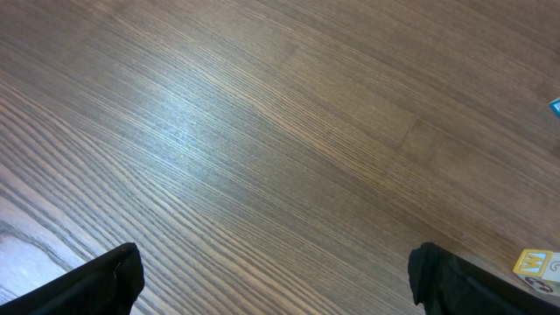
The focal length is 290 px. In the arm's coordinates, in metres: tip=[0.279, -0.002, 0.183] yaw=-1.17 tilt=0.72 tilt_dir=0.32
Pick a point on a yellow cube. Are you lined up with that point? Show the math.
Yellow cube: pixel (537, 266)
Going straight down, the gripper lands at: (264, 242)
Gap right in the image: about 0.266 m
Gap up in the image: about -0.019 m
Image right, in the arm's axes = (cos(yaw), sin(yaw)) = (cos(-1.17), sin(-1.17)) = (0.390, -0.921)
Image up, in the arm's axes = (-sin(yaw), cos(yaw)) = (0.921, 0.390)
Move = gap right * image right + gap up * image up = 0.266 * (0.390, -0.921) + (-0.019) * (0.921, 0.390) = (0.086, -0.252) m
Target = tip + move = (0.279, -0.002) + (0.086, -0.252) = (0.365, -0.254) m
Length of the move = sqrt(0.086^2 + (-0.252)^2) = 0.266 m
Lined up (within 0.02 m)? 0.266 >= 0.02, so no
